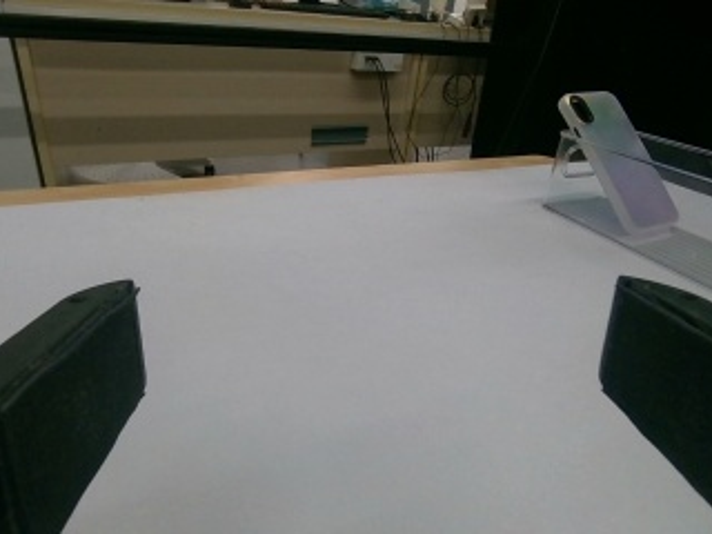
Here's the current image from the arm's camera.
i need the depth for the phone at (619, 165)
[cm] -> I'd say 42.0 centimeters.
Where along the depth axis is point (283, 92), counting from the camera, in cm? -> 144.3 centimeters.
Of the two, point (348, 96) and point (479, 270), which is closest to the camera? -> point (479, 270)
